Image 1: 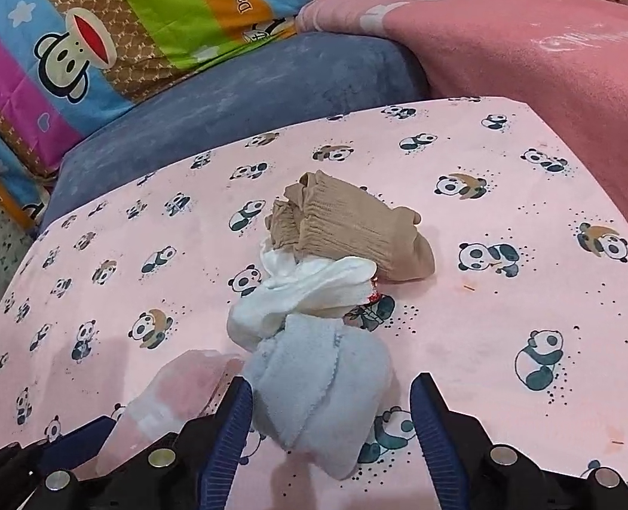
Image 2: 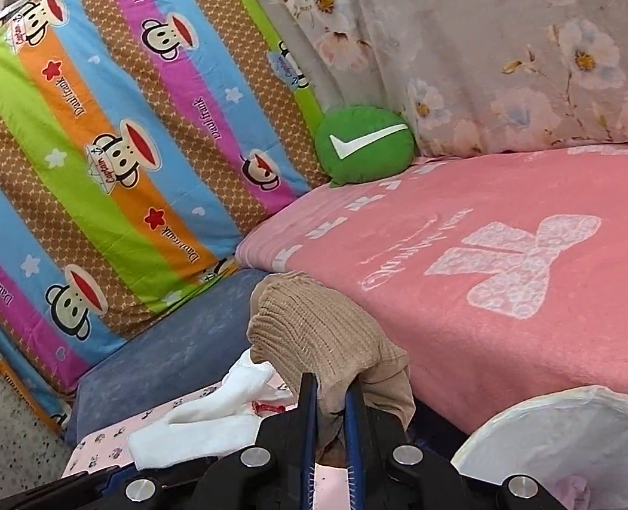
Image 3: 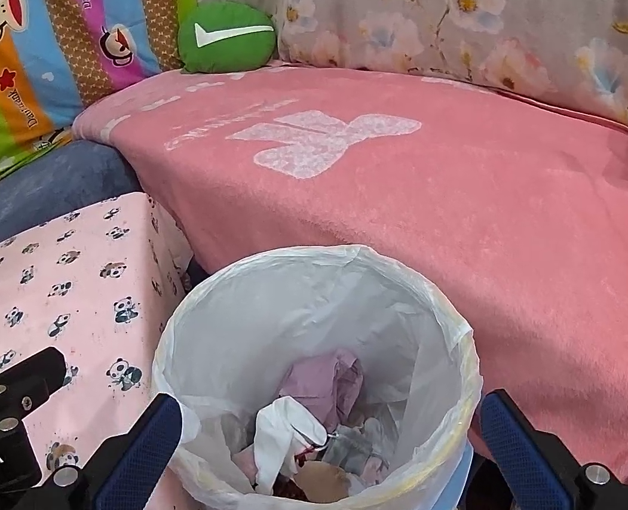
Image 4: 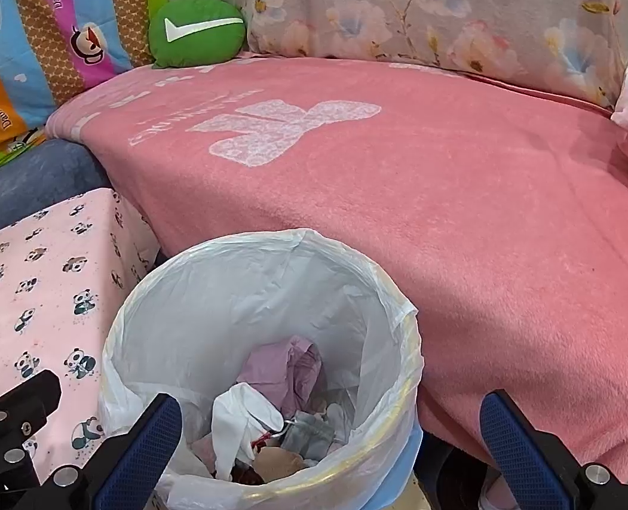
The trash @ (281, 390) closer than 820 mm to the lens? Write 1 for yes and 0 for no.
1
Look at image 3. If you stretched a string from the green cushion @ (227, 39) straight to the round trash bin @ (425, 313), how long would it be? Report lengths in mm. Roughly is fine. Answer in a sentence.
The distance of the green cushion @ (227, 39) from the round trash bin @ (425, 313) is about 1187 mm.
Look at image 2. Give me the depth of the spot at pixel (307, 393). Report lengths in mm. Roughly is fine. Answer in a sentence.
The image puts the spot at pixel (307, 393) at a depth of 105 mm.
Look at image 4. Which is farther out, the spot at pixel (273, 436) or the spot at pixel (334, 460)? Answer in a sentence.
Ranking the spot at pixel (273, 436) and the spot at pixel (334, 460) by depth, the farther comes out as the spot at pixel (273, 436).
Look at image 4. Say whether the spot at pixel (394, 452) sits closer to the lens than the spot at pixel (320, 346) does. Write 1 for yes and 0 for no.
1
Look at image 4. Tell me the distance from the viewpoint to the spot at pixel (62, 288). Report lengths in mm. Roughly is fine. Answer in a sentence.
The spot at pixel (62, 288) lies at roughly 341 mm from the camera.
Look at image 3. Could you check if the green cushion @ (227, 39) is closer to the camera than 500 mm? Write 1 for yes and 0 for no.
0
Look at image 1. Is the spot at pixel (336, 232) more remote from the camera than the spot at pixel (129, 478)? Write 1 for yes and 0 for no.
1
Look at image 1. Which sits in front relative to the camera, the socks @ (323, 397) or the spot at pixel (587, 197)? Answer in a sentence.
For the socks @ (323, 397) versus the spot at pixel (587, 197), closer to the camera is the socks @ (323, 397).
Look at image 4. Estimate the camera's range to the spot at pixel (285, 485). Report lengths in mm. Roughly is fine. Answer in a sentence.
The spot at pixel (285, 485) sits 172 mm from the camera.
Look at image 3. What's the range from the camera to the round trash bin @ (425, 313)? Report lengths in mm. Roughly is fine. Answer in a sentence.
Measured from the camera, the round trash bin @ (425, 313) is 304 mm away.
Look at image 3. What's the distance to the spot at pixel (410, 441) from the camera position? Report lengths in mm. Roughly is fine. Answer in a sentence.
In camera coordinates, the spot at pixel (410, 441) has a depth of 301 mm.
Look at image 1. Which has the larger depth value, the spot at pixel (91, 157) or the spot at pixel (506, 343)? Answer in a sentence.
Of the spot at pixel (91, 157) and the spot at pixel (506, 343), the camera is farther from the spot at pixel (91, 157).
